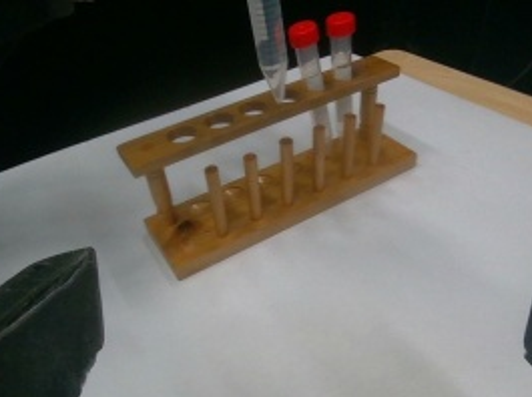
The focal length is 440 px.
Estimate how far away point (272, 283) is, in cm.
31.5
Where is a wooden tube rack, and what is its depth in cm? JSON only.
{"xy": [205, 227], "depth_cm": 34.3}
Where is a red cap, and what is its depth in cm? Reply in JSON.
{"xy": [342, 25], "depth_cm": 32.5}
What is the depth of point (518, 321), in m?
0.275
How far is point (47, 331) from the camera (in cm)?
6.8
